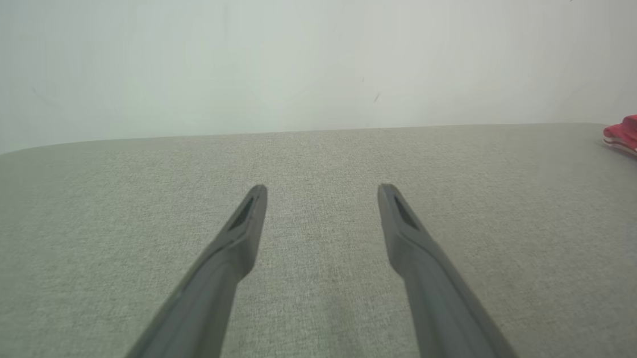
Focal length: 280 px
Check whether the distance from the camera to the pale wall at (x=319, y=41) is below 0.9 meters. Yes or no?
Answer: yes
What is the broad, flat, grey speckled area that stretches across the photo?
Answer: It is a flat grey surface, such as a tabletop or floor.
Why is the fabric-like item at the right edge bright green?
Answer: It isn't green; the fabric-like item at the right edge is red with some white.
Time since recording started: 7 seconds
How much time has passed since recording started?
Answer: 7 seconds
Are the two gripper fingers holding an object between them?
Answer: No, there is nothing between the gripper fingers.
